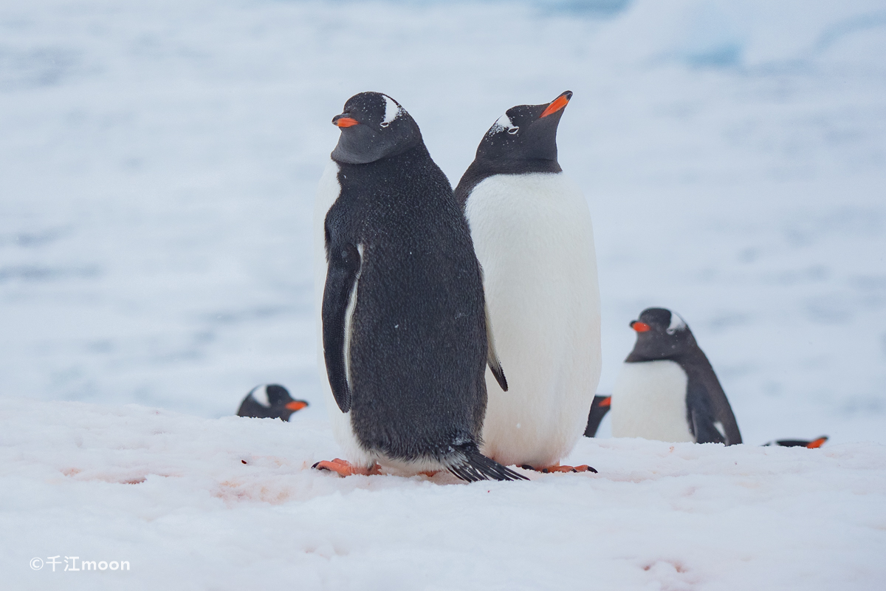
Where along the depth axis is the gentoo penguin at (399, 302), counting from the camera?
Approx. 202.4 cm.
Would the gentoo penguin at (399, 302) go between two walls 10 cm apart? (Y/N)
N.
